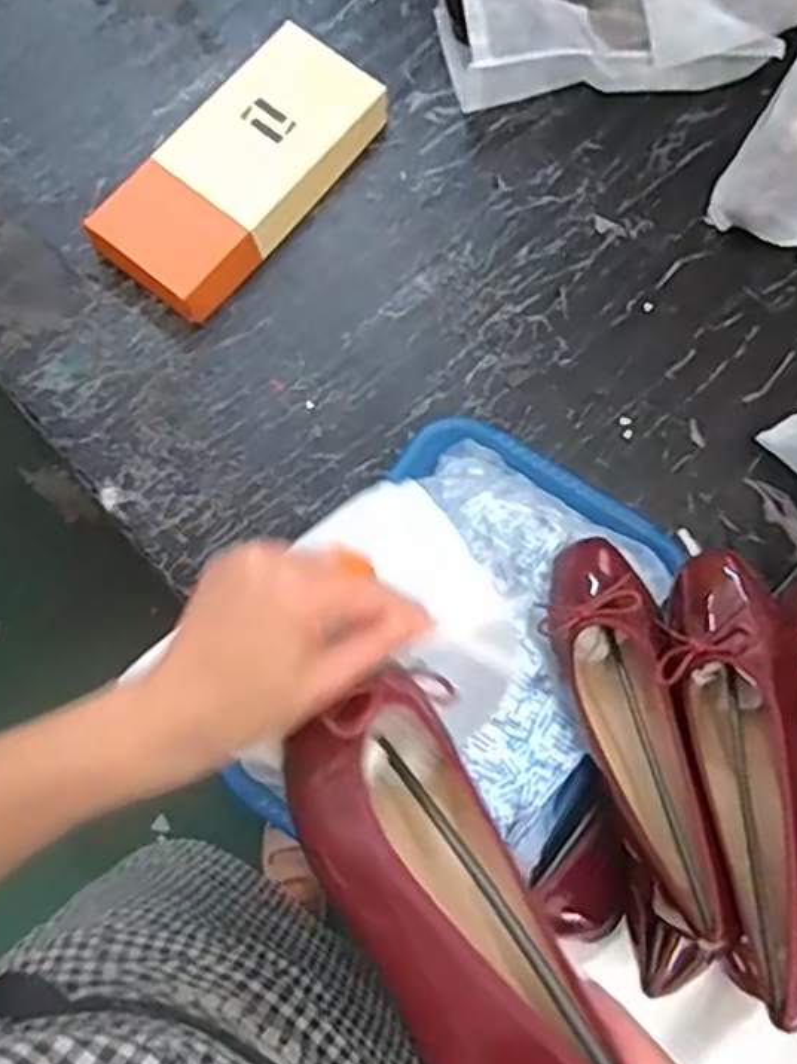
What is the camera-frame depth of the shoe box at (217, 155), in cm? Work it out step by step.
Opposite edges: (352, 64), (135, 281)
Actual span across the line of sight ~ 28.1 cm
Span in pixels = sqrt((352 - 135)**2 + (281 - 64)**2) = 307 px
Focal length ~ 850 px
Depth = focal length * actual span / span in pixels = 850 * 28.1 / 307 = 77.8 cm
